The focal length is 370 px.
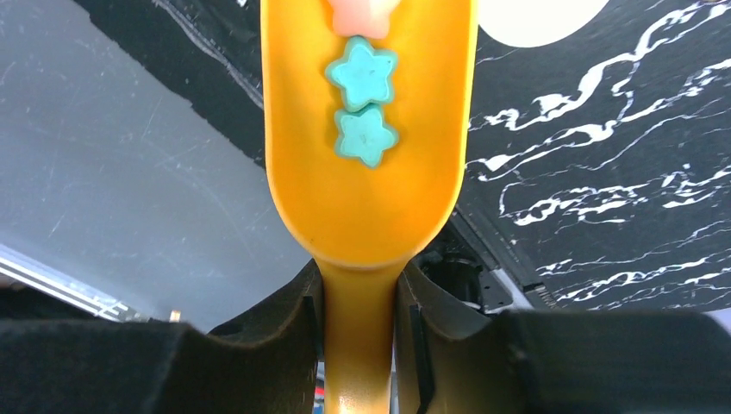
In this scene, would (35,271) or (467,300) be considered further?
(35,271)

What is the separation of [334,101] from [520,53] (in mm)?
183

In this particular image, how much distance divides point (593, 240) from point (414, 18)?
346 millimetres

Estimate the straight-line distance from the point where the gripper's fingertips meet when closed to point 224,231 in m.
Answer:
0.300

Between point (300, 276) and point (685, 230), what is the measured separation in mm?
400

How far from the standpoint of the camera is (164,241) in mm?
432

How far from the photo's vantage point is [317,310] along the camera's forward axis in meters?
0.105

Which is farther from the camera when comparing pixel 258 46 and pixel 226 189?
pixel 226 189

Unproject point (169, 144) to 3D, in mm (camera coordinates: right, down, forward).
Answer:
(-172, -58, 325)

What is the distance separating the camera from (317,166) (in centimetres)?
11.8

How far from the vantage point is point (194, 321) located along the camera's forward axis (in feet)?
1.906

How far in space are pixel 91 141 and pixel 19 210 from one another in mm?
175

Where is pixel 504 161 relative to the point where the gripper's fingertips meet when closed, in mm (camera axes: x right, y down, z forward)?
(117, -60, 161)

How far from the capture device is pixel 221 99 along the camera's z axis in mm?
288

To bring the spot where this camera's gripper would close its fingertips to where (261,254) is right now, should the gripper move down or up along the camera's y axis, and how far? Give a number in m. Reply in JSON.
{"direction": "down", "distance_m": 0.032}

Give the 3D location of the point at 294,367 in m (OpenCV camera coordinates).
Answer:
(-0.014, 0.031, 0.074)

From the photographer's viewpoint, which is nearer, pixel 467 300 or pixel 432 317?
pixel 432 317

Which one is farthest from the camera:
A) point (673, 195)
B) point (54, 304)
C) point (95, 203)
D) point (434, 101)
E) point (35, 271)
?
point (54, 304)

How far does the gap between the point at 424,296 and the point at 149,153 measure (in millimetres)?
327

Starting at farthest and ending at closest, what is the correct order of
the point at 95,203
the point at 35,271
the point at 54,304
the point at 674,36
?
the point at 54,304, the point at 35,271, the point at 95,203, the point at 674,36

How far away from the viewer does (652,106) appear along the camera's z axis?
264 millimetres

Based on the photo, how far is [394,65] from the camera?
0.376 ft

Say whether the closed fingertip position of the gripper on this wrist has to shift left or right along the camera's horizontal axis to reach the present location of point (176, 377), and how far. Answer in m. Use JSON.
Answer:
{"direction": "left", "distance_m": 0.016}

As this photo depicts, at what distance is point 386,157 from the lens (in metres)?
0.120

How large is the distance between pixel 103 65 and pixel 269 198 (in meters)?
0.166

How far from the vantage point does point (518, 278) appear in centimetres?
43.1

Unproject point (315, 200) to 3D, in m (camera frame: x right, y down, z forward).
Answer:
(-0.016, -0.003, 0.115)
